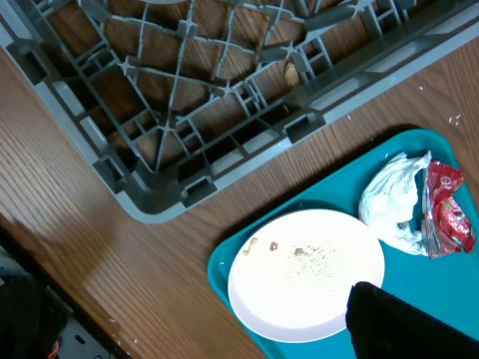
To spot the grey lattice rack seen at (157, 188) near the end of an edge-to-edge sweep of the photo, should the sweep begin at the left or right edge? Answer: right
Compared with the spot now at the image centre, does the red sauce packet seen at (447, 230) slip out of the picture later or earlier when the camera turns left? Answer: earlier
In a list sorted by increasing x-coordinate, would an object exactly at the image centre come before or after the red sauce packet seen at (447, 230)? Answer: before
